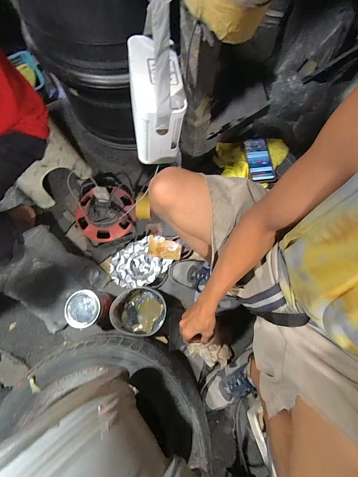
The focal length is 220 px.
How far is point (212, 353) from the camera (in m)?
0.664
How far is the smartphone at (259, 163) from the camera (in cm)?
67.3
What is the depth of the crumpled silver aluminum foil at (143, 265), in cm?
74.2
